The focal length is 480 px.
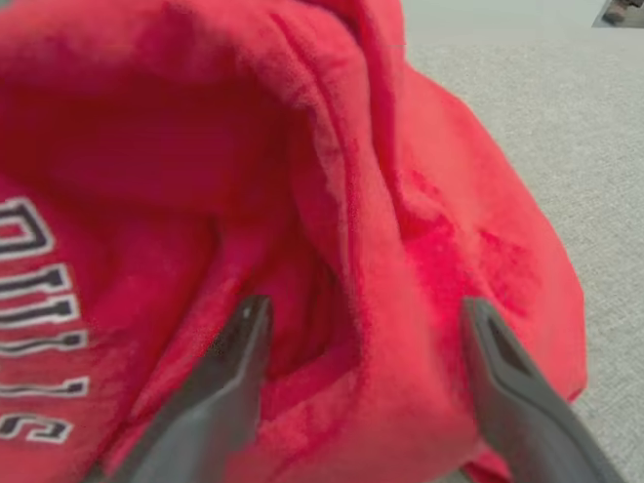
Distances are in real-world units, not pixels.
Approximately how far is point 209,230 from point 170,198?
0.039ft

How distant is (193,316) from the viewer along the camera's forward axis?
11.0cm

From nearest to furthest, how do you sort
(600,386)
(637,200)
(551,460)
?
1. (551,460)
2. (600,386)
3. (637,200)

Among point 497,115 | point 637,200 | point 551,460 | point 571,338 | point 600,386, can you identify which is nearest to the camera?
point 551,460

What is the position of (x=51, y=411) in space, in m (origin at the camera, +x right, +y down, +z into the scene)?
(-0.059, 0.037, 0.105)

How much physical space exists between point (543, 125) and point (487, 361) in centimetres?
24.7

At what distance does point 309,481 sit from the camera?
10.6 centimetres

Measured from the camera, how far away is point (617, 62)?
1.354ft

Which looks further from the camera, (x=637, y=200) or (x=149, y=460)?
(x=637, y=200)

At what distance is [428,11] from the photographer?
2.373ft

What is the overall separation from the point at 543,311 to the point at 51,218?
0.121m

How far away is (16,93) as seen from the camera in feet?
0.253

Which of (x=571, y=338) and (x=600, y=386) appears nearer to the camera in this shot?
(x=571, y=338)

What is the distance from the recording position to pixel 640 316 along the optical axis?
0.184 meters

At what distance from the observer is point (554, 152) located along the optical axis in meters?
0.267

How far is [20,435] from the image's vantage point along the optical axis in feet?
0.351

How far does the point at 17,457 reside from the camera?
111mm

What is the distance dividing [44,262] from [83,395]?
0.034 meters

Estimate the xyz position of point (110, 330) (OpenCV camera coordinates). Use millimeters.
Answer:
(-44, 19, 101)

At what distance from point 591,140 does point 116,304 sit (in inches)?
11.37

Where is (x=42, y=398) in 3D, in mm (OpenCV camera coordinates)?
(-59, 34, 103)

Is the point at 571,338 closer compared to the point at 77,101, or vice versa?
the point at 77,101
